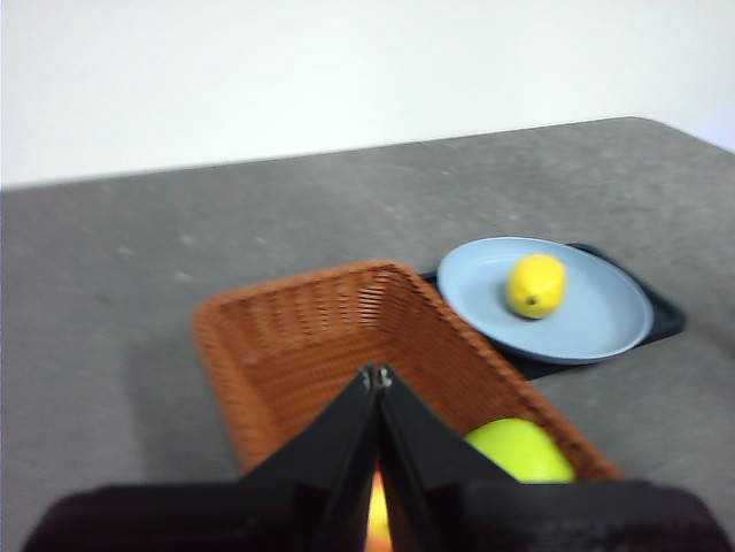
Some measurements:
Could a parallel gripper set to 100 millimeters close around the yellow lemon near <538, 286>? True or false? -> true
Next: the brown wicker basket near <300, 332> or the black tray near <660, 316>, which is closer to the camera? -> the brown wicker basket
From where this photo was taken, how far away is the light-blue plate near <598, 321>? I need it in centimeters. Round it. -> approx. 52 centimeters
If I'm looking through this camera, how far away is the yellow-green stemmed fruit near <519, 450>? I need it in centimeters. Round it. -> approx. 30 centimeters
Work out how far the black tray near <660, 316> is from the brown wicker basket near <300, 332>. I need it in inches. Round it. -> approx. 15 inches
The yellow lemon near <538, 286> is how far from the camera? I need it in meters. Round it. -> approx. 0.49 meters
